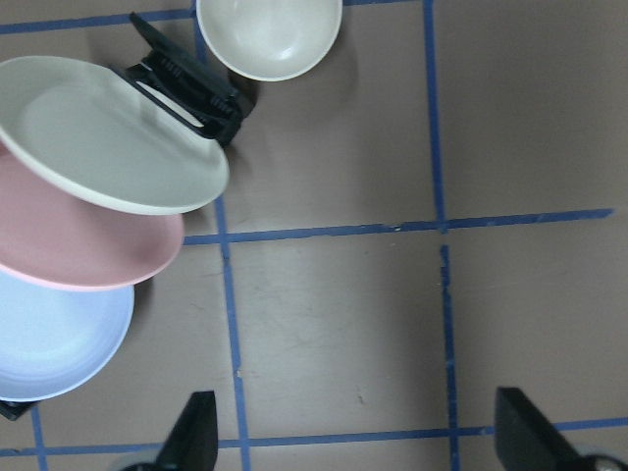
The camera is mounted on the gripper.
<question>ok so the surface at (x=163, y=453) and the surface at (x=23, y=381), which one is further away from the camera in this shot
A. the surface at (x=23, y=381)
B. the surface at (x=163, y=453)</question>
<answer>A</answer>
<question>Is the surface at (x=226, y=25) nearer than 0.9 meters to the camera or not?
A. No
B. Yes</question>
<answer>B</answer>
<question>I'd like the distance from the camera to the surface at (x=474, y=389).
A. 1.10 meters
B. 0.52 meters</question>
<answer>B</answer>
